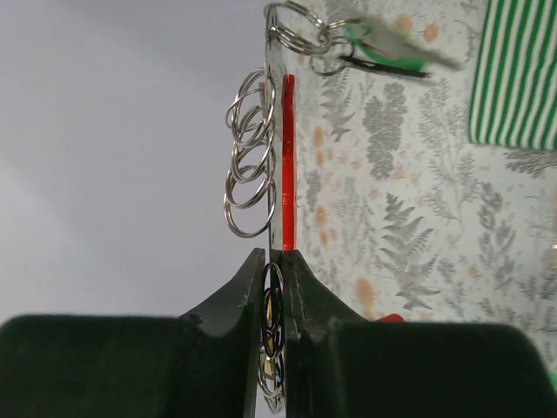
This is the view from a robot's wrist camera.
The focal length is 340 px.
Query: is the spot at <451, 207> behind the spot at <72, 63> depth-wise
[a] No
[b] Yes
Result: [a]
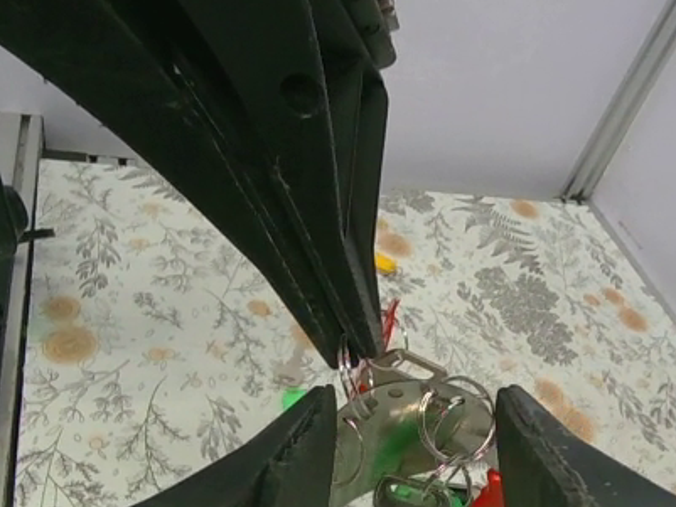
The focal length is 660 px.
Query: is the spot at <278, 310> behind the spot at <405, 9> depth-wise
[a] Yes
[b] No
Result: [b]
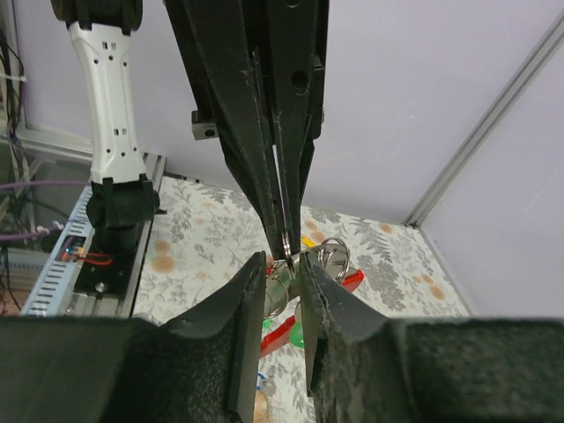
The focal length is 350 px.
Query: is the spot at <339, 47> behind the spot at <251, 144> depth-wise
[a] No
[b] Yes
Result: [b]
